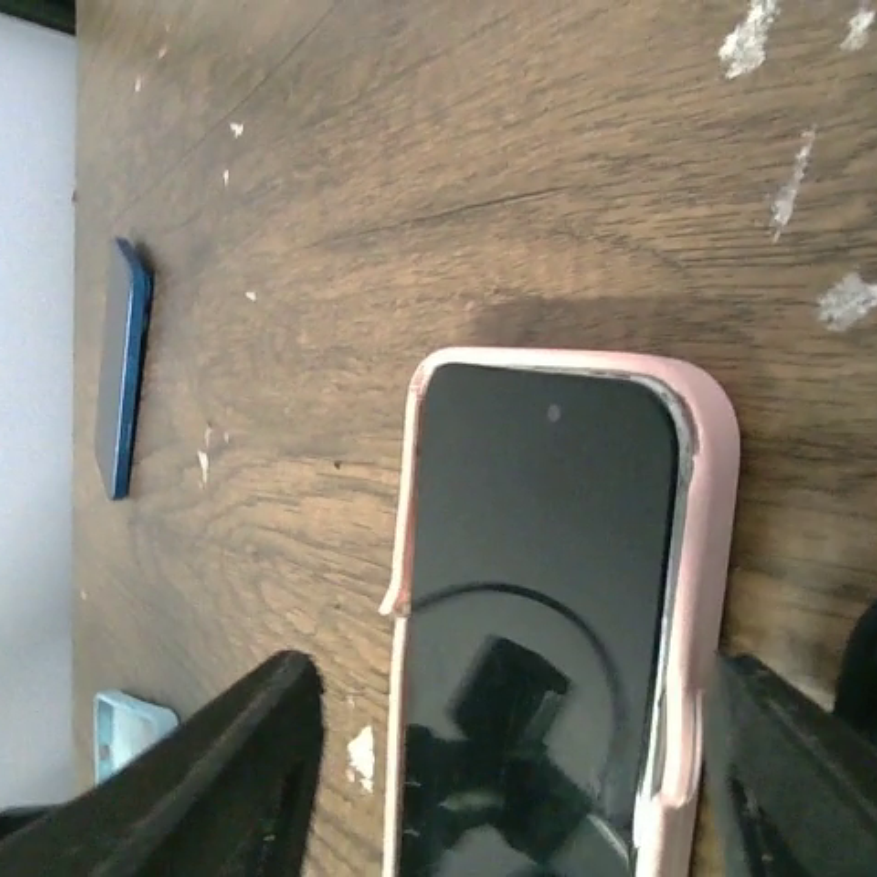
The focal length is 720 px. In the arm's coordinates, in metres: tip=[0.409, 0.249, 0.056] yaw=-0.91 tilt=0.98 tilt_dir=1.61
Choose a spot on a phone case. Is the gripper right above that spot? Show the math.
Phone case: at (695, 397)
Where the gripper would land: (625, 669)
Error right in the image ≈ 0.013 m
Error up in the image ≈ 0.041 m
Image right, in the arm's axes = (cos(yaw), sin(yaw)) = (cos(-0.91), sin(-0.91)) = (0.614, -0.790)
Image up, in the arm's axes = (-sin(yaw), cos(yaw)) = (0.790, 0.614)
Move = error right * image right + error up * image up = 0.013 * (0.614, -0.790) + 0.041 * (0.790, 0.614) = (0.040, 0.015) m
New position = tip + move = (0.409, 0.249) + (0.040, 0.015) = (0.449, 0.264) m
Length of the move = sqrt(0.040^2 + 0.015^2) = 0.043 m
Lined up (within 0.02 m)? 0.043 >= 0.02, so no
